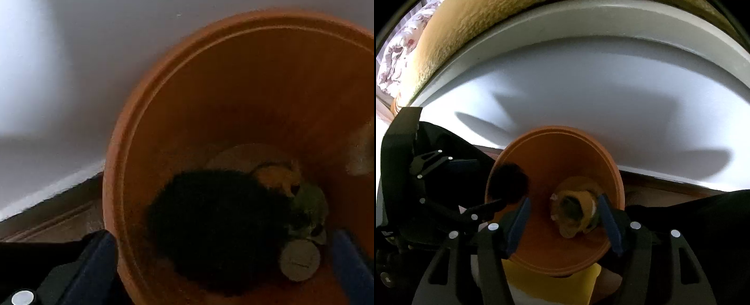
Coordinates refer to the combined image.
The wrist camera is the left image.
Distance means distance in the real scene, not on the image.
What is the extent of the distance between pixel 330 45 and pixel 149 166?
149 millimetres

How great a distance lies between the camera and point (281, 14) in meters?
0.180

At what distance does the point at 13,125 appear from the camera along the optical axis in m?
0.192

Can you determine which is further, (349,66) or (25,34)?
(349,66)

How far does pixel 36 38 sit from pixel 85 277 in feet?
0.354

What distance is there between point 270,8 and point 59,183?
269 millimetres

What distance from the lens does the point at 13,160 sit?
23.7 cm

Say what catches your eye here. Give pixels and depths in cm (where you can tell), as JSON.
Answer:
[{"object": "orange bin", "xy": [172, 105], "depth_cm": 21.1}, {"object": "round silvery disc", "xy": [300, 257]}]

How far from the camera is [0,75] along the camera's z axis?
0.472 feet

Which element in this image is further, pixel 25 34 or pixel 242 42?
pixel 242 42

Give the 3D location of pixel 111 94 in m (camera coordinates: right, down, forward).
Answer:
(-0.053, -0.040, 0.220)

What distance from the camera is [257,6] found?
18.7cm

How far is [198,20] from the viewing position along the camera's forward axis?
181mm

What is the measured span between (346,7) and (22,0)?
241mm

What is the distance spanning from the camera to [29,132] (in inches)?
8.36

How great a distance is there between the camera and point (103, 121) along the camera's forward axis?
254 millimetres

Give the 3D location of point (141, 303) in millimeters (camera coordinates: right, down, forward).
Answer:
(-25, 77, 153)

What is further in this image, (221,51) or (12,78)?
(221,51)
